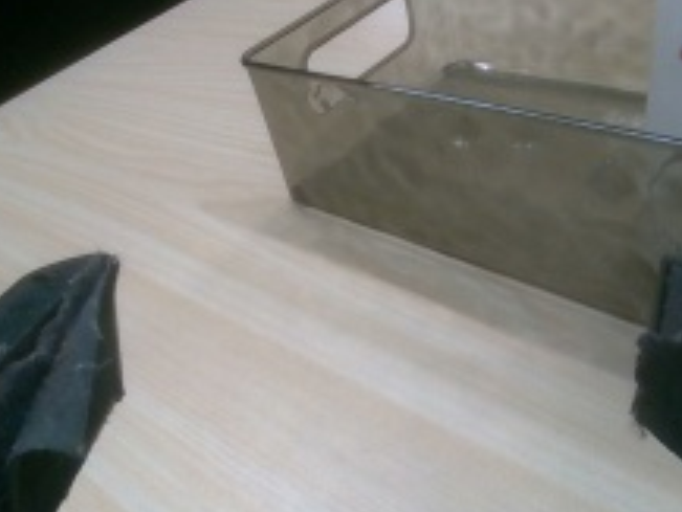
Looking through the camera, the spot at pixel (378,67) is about 36.6 centimeters away.
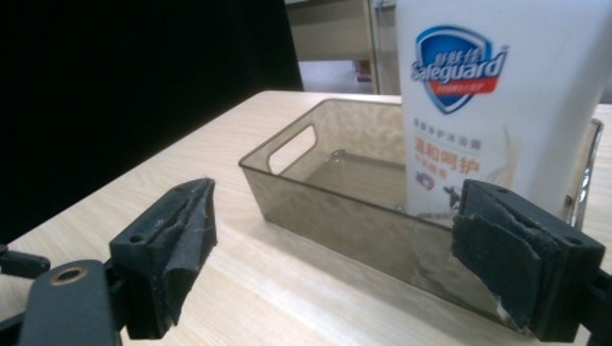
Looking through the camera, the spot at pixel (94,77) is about 110.9 centimeters away.
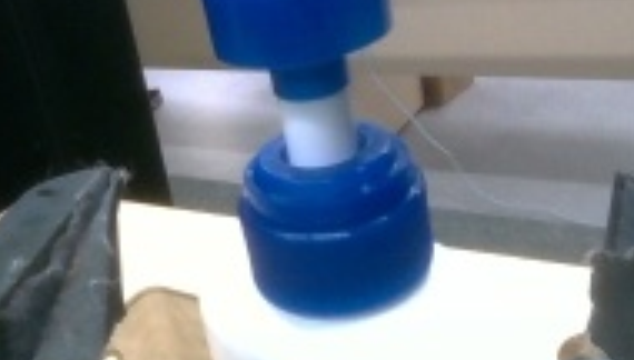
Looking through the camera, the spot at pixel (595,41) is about 143.6 centimeters away.
